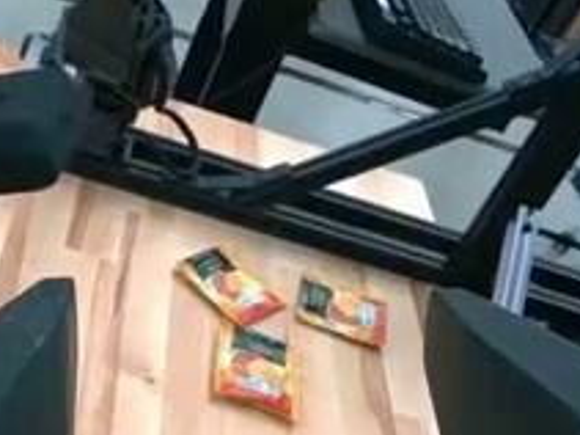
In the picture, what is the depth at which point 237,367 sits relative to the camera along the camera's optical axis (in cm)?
64.4

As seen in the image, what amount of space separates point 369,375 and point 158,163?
0.842 ft

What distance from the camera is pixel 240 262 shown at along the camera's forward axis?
29.46 inches

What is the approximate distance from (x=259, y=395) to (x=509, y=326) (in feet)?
1.80

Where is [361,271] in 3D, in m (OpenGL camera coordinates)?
(0.060, -0.047, -0.810)

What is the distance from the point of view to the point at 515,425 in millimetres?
88

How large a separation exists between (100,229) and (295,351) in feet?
0.59

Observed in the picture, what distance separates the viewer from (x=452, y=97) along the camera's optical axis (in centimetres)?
109.3

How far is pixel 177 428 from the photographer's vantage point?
0.58 metres

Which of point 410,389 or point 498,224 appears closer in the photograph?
point 410,389

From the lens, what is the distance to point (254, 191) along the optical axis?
2.551 ft

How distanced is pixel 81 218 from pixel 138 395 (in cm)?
17.7

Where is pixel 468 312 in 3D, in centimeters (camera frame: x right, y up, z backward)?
(1.9, -1.0, -10.0)

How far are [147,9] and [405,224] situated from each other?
34.7 centimetres

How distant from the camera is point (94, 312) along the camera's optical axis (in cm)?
63.2

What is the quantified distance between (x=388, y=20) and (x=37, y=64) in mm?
446

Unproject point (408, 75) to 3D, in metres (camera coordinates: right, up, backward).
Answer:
(0.138, 0.170, -1.081)

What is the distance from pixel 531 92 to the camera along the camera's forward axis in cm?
73.2

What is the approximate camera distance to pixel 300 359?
688 mm
